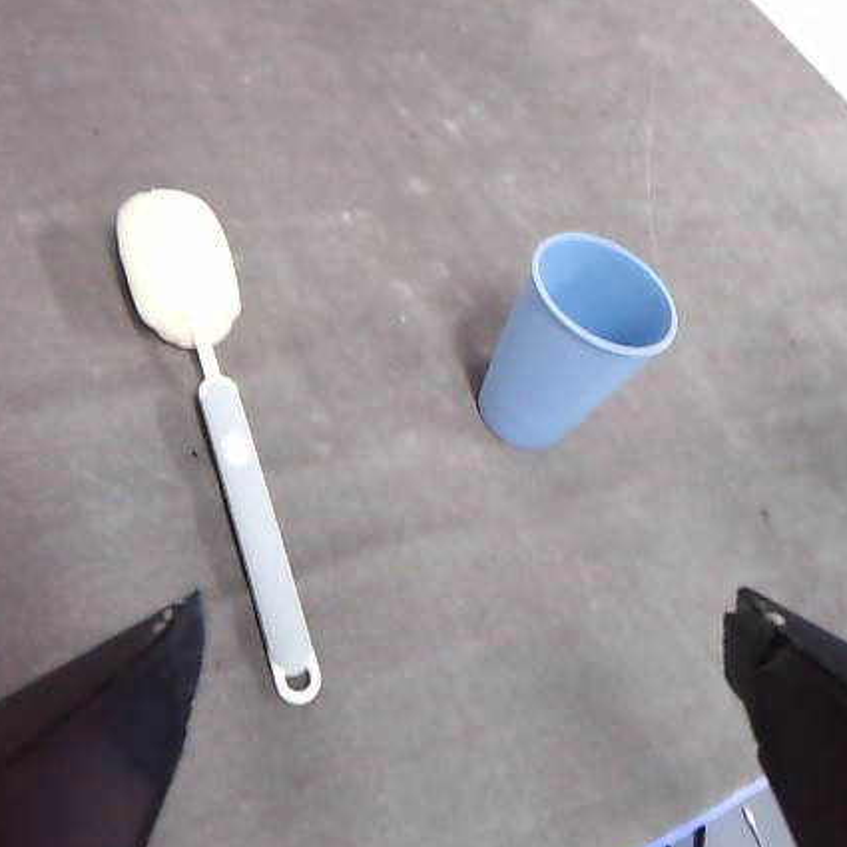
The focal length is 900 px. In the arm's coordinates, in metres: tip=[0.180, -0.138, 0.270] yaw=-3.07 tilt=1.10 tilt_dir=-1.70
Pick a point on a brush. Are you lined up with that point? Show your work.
Brush: pixel (226, 457)
Going straight down, the gripper lands: below the image
Offset right in the image ≈ -0.030 m
Offset up in the image ≈ 0.207 m
Image right, in the arm's axes = (cos(yaw), sin(yaw)) = (cos(-3.07), sin(-3.07)) = (-0.997, -0.072)
Image up, in the arm's axes = (-sin(yaw), cos(yaw)) = (0.072, -0.997)
Move = offset right * image right + offset up * image up = -0.030 * (-0.997, -0.072) + 0.207 * (0.072, -0.997) = (0.045, -0.204) m
Goal = tip + move = (0.180, -0.138) + (0.045, -0.204) = (0.225, -0.342) m
Length of the move = sqrt(0.045^2 + (-0.204)^2) = 0.209 m
Lined up (within 0.02 m)? 0.209 >= 0.02, so no
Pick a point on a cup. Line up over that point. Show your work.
Cup: pixel (578, 337)
Going straight down, the gripper lands: below the image
Offset right in the image ≈ 0.113 m
Offset up in the image ≈ 0.249 m
Image right, in the arm's axes = (cos(yaw), sin(yaw)) = (cos(-3.07), sin(-3.07)) = (-0.997, -0.072)
Image up, in the arm's axes = (-sin(yaw), cos(yaw)) = (0.072, -0.997)
Move = offset right * image right + offset up * image up = 0.113 * (-0.997, -0.072) + 0.249 * (0.072, -0.997) = (-0.095, -0.256) m
Goal = tip + move = (0.180, -0.138) + (-0.095, -0.256) = (0.085, -0.394) m
Length of the move = sqrt((-0.095)^2 + (-0.256)^2) = 0.273 m
Lined up already (within 0.02 m)? 0.273 >= 0.02, so no
